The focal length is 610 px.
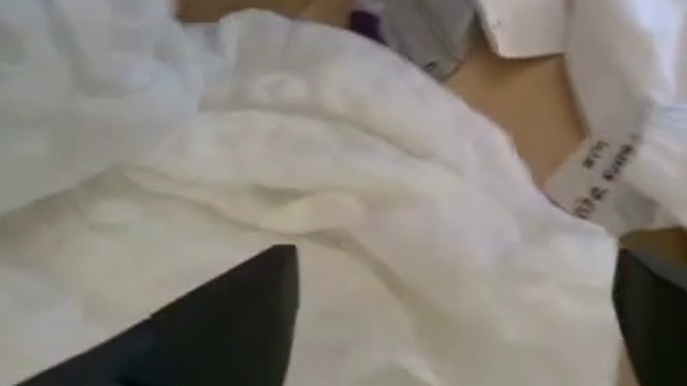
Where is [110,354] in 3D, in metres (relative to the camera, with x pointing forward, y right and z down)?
(0.071, -0.026, 0.018)

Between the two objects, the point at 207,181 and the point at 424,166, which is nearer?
the point at 207,181

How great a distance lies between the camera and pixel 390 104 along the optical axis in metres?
0.207

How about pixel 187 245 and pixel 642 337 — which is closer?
pixel 642 337

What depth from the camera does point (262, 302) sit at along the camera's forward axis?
90 millimetres

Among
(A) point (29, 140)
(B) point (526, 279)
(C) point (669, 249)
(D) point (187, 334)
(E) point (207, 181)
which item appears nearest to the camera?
(D) point (187, 334)

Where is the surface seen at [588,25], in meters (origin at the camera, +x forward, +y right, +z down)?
(0.282, 0.117, -0.080)

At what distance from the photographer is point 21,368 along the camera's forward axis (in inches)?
6.13

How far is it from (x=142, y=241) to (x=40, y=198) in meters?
0.028

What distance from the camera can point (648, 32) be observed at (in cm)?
25.8

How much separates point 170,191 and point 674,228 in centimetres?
21.7

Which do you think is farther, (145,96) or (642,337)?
(145,96)

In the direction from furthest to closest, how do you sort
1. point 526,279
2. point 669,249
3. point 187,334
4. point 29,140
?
point 669,249
point 526,279
point 29,140
point 187,334

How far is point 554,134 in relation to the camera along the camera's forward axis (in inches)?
10.99

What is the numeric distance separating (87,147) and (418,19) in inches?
7.31

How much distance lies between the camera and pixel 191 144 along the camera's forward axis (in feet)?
0.576

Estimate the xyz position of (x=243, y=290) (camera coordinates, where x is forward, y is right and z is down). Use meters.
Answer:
(0.088, -0.014, 0.014)

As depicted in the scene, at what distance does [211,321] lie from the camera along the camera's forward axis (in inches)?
3.08

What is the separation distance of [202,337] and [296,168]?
0.117 metres

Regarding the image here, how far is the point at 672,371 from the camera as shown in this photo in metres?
0.083

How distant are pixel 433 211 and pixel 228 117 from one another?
7.4 centimetres

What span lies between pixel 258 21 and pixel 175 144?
67 millimetres

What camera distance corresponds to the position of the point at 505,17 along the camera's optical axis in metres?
0.285
